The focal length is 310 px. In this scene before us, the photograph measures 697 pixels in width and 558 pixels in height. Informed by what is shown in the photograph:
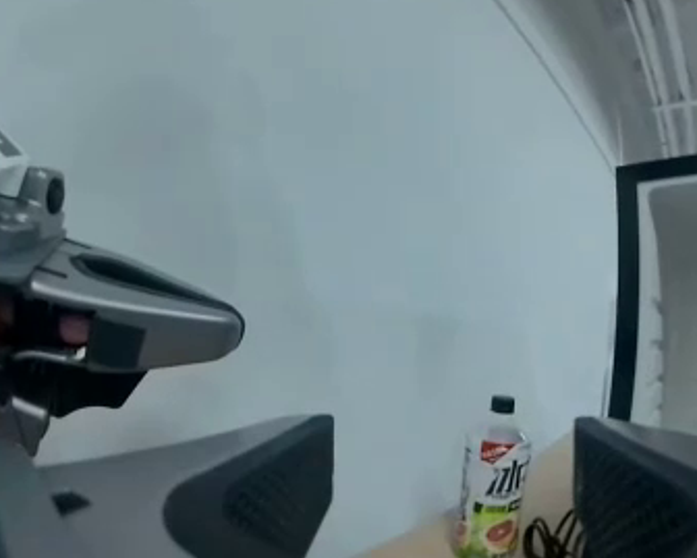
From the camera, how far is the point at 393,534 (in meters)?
0.561

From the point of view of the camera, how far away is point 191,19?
0.387m

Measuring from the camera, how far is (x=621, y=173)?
22.2 centimetres

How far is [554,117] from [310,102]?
1161 mm

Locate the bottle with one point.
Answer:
(494, 511)

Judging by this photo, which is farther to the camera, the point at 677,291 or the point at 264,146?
the point at 264,146

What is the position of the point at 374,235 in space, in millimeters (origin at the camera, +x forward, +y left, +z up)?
(567, -45, 79)

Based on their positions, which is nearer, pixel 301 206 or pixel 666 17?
pixel 301 206

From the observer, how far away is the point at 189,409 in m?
0.411

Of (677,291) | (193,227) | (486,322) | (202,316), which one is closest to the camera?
(202,316)

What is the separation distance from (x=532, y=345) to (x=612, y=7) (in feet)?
9.520

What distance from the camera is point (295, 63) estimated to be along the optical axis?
1.566ft

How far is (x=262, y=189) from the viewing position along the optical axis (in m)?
0.465

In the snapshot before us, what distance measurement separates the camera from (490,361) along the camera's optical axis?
755 mm

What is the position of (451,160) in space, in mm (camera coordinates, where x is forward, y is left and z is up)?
(677, -232, 282)

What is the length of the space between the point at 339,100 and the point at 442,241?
35.9cm

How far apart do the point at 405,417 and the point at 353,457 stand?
13.1 cm

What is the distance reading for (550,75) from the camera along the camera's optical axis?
40.92 inches
